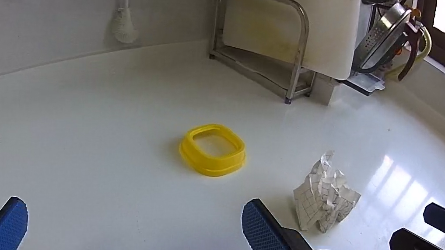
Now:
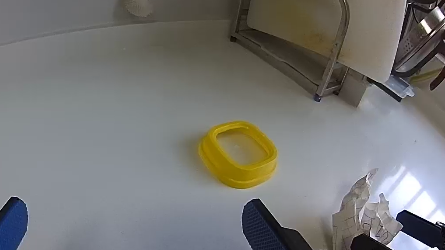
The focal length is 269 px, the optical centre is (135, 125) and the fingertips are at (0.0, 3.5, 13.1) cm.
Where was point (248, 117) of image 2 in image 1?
[221, 120]
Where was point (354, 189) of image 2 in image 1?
[313, 169]
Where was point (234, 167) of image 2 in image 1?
[209, 159]
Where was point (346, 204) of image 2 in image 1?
[305, 181]
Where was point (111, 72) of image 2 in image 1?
[105, 92]
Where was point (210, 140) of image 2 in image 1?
[187, 140]
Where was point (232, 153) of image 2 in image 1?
[207, 149]
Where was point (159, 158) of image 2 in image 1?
[146, 157]
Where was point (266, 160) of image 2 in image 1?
[236, 152]
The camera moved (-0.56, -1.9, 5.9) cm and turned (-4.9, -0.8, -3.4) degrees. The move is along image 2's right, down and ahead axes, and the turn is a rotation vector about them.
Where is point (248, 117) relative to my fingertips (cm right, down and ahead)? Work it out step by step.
Same point in image 1: (221, 120)
Lens distortion: too large to triangulate
Estimated depth: about 29.4 cm
Right of the camera: about 13.1 cm
Down from the camera: about -0.9 cm
From the fingertips = (right, down, depth) - fingertips = (13.1, -0.9, 29.4) - (0.0, 3.5, 13.1) = (13.1, -4.4, 16.3) cm
Would closing now pinch that exact spot? no
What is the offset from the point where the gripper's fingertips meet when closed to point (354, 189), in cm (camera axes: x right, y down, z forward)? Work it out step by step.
Same point in image 1: (313, 169)
Lens distortion: too large to triangulate
Estimated depth: about 15.6 cm
Right of the camera: about 17.3 cm
Down from the camera: about 5.1 cm
From the fingertips = (right, down, depth) - fingertips = (17.3, 5.1, 15.6) - (0.0, 3.5, 13.1) = (17.3, 1.6, 2.5) cm
Would closing now pinch that exact spot? no
